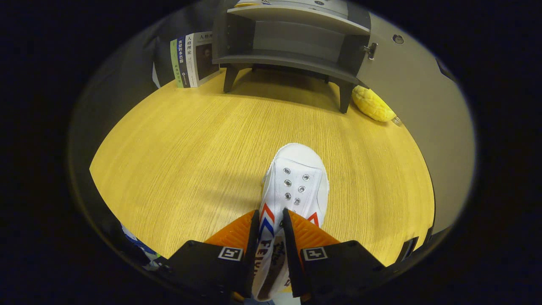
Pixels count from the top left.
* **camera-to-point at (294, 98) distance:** 0.29 m
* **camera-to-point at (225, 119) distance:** 0.24 m
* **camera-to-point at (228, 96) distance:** 0.29 m
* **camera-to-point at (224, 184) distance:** 0.18 m
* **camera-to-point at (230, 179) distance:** 0.18 m
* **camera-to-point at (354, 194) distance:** 0.18 m
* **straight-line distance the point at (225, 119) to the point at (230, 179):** 0.14 m
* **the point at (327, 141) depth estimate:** 0.23 m
